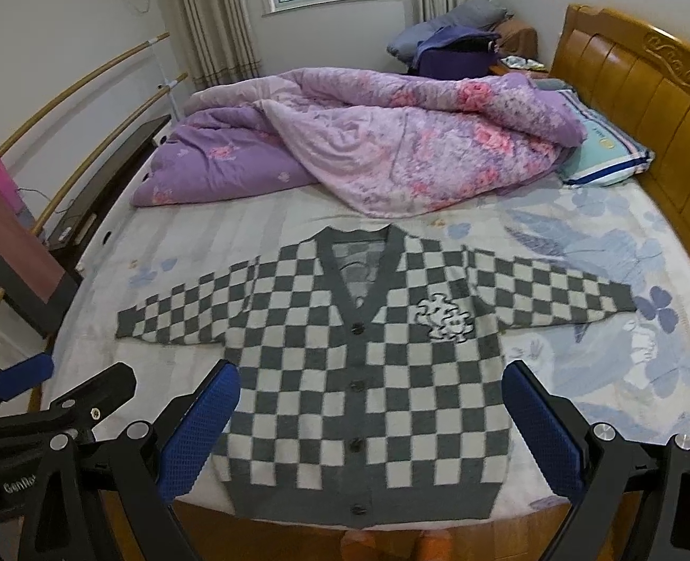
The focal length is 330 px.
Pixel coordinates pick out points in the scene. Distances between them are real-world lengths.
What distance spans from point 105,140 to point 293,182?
5.384ft

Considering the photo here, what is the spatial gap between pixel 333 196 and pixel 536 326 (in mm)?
676

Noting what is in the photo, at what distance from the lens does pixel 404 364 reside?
609 mm

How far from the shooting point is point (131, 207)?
113.2cm

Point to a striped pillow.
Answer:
[606,161]

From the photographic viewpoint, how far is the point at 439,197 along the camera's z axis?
835mm

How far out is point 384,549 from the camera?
749mm

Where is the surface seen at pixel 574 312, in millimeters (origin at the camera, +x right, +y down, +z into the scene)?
(509, 76, 596)

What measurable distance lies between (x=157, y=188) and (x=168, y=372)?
0.748 metres

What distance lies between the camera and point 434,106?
92.8cm

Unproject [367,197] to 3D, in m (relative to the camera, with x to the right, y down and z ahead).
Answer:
(0.063, -0.235, 0.904)

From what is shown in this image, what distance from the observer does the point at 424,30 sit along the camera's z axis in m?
1.993

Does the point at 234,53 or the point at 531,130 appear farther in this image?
the point at 234,53

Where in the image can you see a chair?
[12, 256]

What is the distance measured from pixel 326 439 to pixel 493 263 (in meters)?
0.541

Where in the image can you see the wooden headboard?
(686,140)

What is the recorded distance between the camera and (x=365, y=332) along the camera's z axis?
2.169 ft

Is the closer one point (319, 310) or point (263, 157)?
point (319, 310)

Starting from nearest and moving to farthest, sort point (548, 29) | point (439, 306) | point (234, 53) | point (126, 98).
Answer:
1. point (439, 306)
2. point (548, 29)
3. point (126, 98)
4. point (234, 53)

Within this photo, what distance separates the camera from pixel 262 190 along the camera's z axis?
102.3 cm
